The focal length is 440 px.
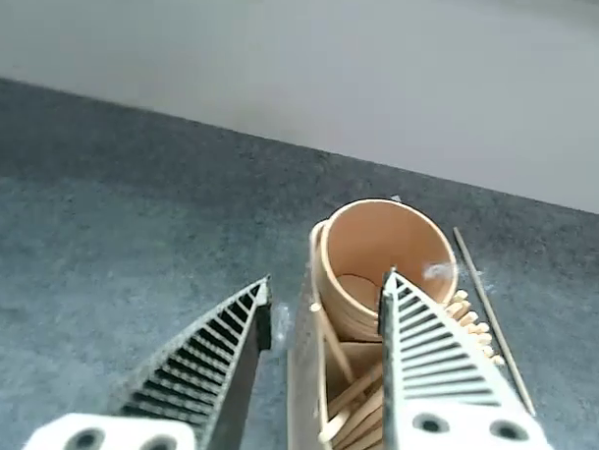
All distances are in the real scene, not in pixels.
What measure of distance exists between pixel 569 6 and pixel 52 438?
1.389ft

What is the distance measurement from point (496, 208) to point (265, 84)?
29.3cm

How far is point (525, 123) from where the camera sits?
1.448ft

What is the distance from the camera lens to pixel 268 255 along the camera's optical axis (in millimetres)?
432

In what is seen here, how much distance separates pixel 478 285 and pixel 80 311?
1.232 feet

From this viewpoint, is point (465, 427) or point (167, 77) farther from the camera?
point (167, 77)

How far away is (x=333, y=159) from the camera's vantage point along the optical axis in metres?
0.512

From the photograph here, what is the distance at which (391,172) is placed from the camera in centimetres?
51.3

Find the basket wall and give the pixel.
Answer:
(304, 382)

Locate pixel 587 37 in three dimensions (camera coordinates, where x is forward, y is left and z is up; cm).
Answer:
(36.3, -23.5, 15.3)

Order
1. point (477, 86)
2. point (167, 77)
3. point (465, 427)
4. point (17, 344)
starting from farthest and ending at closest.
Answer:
point (167, 77), point (477, 86), point (17, 344), point (465, 427)

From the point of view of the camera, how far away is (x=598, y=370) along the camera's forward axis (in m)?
0.418

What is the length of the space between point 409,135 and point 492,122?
0.080m

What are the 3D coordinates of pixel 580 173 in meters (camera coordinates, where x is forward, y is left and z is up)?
(0.481, -0.302, 0.055)

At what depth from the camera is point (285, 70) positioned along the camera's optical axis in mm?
436

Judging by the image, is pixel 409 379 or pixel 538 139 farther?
pixel 538 139

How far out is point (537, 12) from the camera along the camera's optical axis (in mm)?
353

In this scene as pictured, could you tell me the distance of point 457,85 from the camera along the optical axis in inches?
16.53
